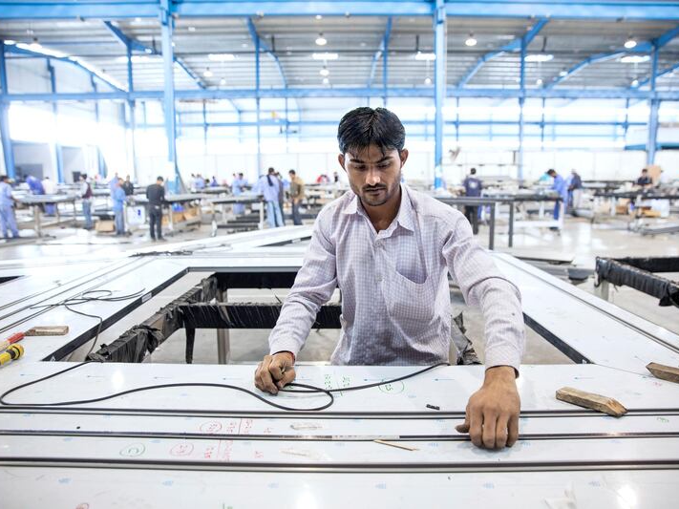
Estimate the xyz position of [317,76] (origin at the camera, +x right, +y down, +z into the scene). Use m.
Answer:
(-0.85, -6.99, 18.55)

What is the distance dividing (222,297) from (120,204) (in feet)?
25.2

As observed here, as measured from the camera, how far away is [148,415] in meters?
1.07

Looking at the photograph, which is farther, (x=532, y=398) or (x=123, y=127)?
(x=123, y=127)

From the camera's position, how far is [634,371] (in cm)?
126

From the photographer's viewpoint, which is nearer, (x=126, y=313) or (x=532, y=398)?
(x=532, y=398)

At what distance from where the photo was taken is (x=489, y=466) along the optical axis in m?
0.87

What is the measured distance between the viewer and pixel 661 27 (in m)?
12.7

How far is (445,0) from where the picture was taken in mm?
9502

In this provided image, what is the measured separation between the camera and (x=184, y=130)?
80.1 feet

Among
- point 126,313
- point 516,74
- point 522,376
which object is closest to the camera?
point 522,376

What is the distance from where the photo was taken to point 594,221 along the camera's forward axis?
39.1 feet

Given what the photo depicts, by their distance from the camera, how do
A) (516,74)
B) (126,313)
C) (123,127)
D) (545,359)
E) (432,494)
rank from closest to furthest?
(432,494)
(126,313)
(545,359)
(516,74)
(123,127)

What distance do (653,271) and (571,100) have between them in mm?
23459

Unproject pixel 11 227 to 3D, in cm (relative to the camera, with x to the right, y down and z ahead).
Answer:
(-643, -53, 948)

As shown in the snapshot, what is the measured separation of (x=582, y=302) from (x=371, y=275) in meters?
1.09

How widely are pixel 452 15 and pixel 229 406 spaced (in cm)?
1048

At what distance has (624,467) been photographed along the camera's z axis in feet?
2.79

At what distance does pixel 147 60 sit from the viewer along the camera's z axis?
55.2 feet

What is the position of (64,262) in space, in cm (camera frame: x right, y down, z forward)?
(-189, 5, 330)

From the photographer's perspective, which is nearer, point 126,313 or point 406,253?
point 406,253

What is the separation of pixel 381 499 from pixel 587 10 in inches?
464

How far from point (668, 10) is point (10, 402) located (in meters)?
13.1
